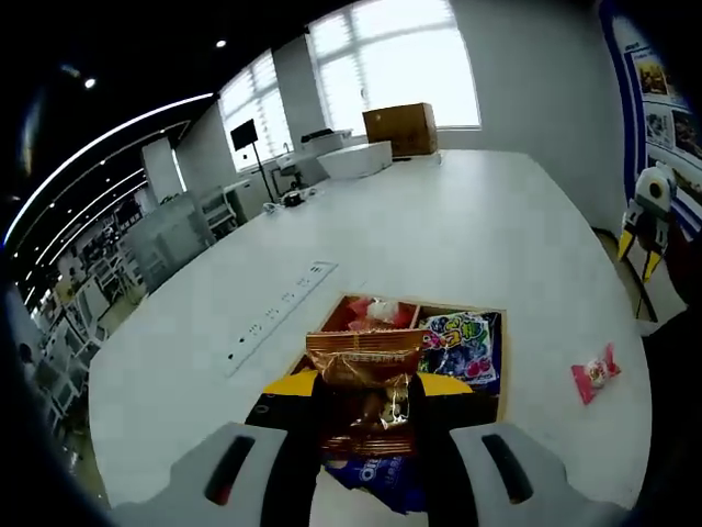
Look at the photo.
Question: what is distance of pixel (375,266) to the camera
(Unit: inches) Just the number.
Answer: 16

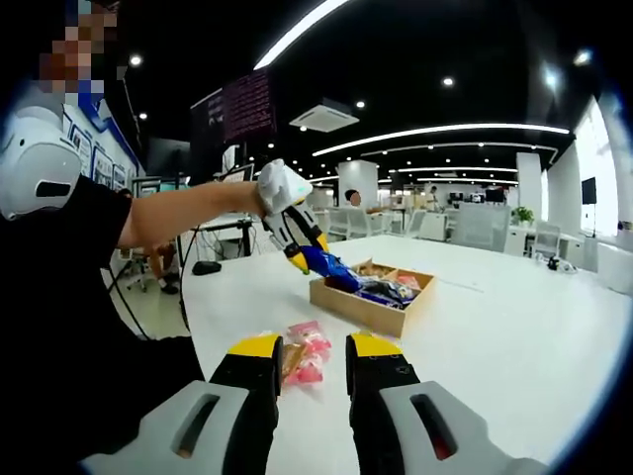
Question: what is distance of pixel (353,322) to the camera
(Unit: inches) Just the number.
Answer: 13

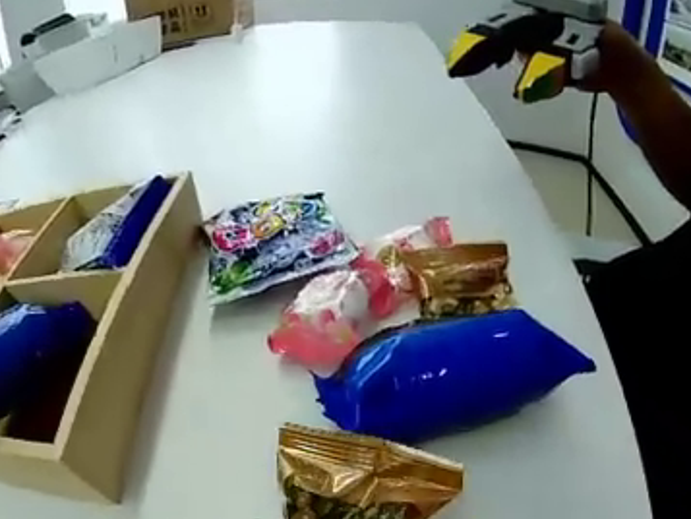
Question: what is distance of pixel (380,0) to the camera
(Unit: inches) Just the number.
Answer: 75

